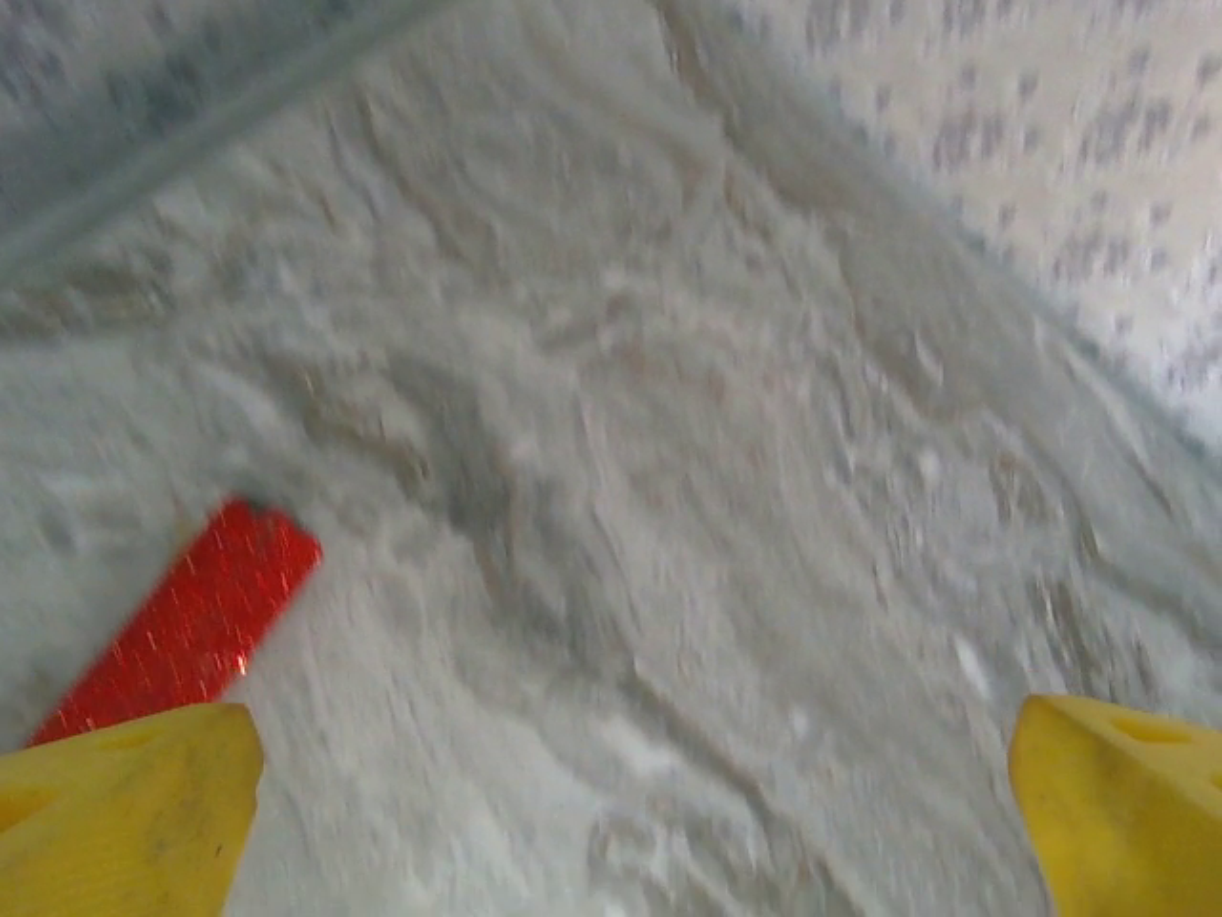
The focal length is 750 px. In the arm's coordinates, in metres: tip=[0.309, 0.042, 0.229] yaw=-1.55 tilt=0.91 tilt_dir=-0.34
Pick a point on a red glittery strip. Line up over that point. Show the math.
Red glittery strip: at (182, 621)
Where the gripper would land: (395, 753)
Error right in the image ≈ -0.074 m
Error up in the image ≈ 0.038 m
Image right, in the arm's axes = (cos(yaw), sin(yaw)) = (cos(-1.55), sin(-1.55)) = (0.021, -1.000)
Image up, in the arm's axes = (-sin(yaw), cos(yaw)) = (1.000, 0.021)
Move = error right * image right + error up * image up = -0.074 * (0.021, -1.000) + 0.038 * (1.000, 0.021) = (0.036, 0.075) m
Target = tip + move = (0.309, 0.042) + (0.036, 0.075) = (0.345, 0.117) m
Distance to move = sqrt(0.036^2 + 0.075^2) = 0.083 m
Already lined up (within 0.02 m)? 0.083 >= 0.02, so no
